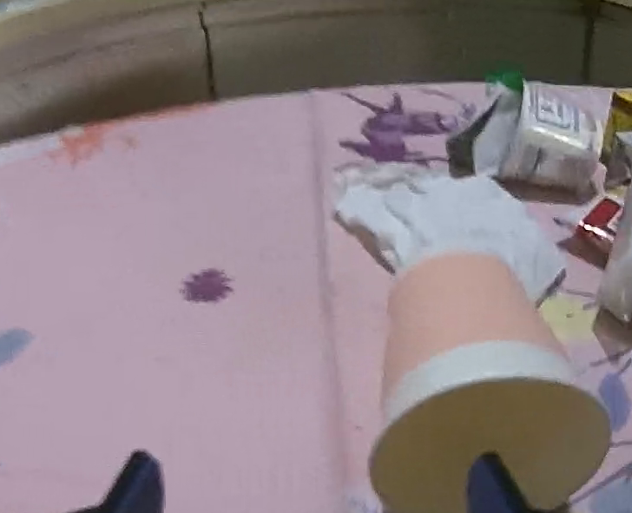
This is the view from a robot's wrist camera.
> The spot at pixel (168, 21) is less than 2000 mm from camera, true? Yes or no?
yes
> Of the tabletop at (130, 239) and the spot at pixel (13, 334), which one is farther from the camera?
the tabletop at (130, 239)
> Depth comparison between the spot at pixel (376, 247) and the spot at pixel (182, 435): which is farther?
the spot at pixel (376, 247)
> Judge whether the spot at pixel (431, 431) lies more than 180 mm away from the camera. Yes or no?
no
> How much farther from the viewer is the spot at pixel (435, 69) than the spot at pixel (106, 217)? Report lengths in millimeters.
roughly 490 mm
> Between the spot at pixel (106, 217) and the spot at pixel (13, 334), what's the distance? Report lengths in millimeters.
roughly 115 mm
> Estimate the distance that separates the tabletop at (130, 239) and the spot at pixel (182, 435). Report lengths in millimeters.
roughly 157 mm
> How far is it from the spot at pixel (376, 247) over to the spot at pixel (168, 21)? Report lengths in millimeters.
roughly 496 mm
